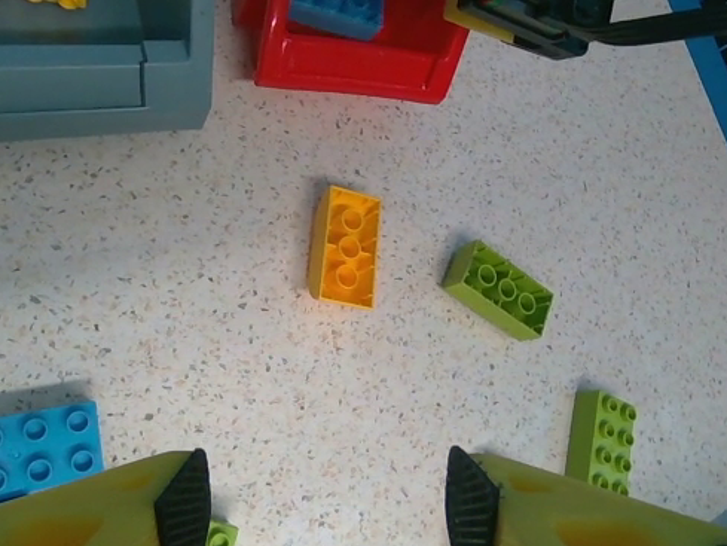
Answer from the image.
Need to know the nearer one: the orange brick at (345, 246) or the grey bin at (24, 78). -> the grey bin
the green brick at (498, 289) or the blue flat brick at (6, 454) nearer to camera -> the blue flat brick
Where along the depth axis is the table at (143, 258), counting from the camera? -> approx. 27.8 cm
